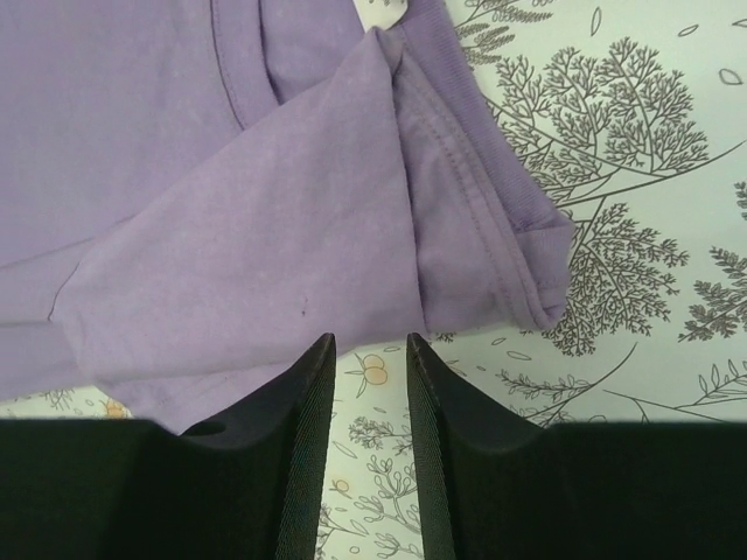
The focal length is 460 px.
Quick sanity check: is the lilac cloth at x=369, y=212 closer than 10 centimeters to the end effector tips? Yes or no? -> yes
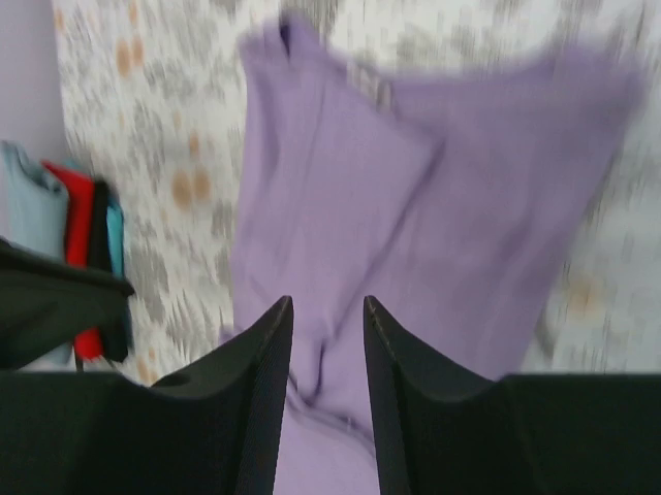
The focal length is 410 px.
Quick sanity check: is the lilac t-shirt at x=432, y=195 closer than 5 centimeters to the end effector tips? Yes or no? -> no
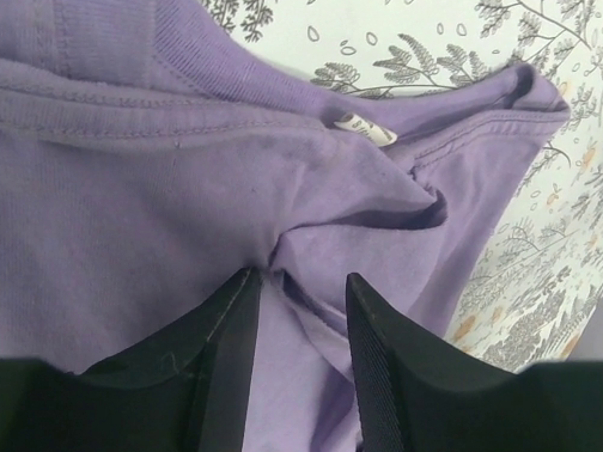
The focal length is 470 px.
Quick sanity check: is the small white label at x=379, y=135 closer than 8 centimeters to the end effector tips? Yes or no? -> yes
